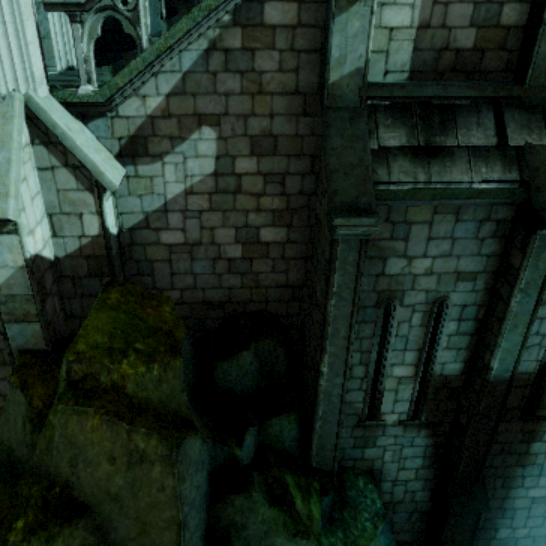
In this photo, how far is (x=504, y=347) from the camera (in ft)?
28.8

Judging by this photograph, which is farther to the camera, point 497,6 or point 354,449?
point 354,449

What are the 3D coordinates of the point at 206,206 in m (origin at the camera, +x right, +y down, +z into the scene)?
(-1.23, -1.21, 8.57)

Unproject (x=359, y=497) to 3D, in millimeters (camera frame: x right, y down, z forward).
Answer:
(1816, 4808, 10471)

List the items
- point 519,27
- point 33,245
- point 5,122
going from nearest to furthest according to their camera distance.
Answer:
point 5,122
point 33,245
point 519,27

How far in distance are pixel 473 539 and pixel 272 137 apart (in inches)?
382

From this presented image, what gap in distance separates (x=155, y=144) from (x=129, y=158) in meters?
0.51

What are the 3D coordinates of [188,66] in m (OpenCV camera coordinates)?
(-1.35, -3.23, 7.42)

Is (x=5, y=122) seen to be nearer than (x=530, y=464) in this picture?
Yes

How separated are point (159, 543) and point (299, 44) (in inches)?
290

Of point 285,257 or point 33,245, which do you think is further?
point 285,257

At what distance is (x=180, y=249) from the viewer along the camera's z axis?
8958mm

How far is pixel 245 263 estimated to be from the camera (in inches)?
363

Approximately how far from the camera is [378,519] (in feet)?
33.7

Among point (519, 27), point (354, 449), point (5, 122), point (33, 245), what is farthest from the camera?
point (354, 449)

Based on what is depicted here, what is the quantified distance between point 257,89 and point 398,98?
7.29 feet

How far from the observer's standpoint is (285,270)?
30.8 ft

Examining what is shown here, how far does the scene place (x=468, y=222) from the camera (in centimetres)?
809

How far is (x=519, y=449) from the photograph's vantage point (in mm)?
11001

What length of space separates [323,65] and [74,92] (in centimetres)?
388

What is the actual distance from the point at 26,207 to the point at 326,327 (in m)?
5.07

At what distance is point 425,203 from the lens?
780cm

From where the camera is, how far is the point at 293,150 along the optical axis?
8237 mm
